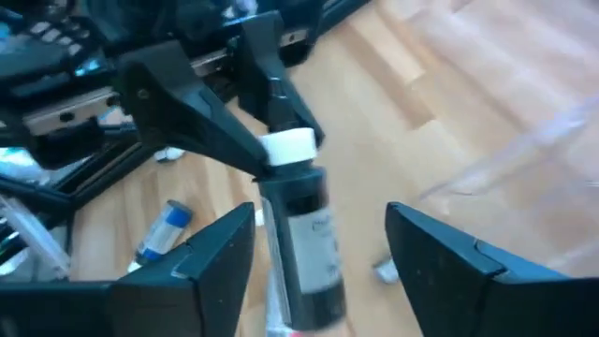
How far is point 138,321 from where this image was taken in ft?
0.132

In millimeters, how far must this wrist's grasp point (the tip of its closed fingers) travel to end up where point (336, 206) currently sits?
203

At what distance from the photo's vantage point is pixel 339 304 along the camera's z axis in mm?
137

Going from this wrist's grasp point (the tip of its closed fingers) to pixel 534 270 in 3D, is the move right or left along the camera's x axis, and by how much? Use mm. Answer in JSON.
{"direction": "right", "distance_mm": 37}

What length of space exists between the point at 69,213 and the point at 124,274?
7.85 inches

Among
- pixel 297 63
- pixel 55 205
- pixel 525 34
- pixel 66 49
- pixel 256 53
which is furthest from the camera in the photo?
pixel 55 205

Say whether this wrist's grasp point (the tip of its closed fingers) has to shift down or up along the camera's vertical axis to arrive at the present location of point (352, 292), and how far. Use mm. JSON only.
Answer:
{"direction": "down", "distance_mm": 92}

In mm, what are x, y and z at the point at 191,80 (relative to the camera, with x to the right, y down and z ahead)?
(-51, -42, 144)

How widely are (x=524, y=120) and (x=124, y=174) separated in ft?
1.776

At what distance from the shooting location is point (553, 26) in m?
0.284

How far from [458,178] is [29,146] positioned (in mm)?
293

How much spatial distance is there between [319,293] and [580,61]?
0.306 meters

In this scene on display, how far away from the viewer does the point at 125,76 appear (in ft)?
0.429

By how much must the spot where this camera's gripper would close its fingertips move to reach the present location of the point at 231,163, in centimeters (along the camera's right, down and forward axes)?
(-4.3, -2.1, 4.1)

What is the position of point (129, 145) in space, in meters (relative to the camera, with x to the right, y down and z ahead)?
(-0.279, -0.037, 0.501)

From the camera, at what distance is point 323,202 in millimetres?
138

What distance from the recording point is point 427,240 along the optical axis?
7.9cm

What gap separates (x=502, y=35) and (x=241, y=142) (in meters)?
0.309

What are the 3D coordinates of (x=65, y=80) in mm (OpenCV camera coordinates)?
(-101, -38, 130)

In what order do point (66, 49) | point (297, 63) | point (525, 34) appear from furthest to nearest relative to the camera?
point (525, 34) > point (297, 63) > point (66, 49)

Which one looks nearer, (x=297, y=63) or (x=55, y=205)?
(x=297, y=63)

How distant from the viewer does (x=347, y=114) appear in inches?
13.77

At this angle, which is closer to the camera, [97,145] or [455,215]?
[97,145]

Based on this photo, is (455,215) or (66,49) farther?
(455,215)

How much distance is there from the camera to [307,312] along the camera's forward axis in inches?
5.22

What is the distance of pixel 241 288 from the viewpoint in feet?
0.288

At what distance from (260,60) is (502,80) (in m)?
0.246
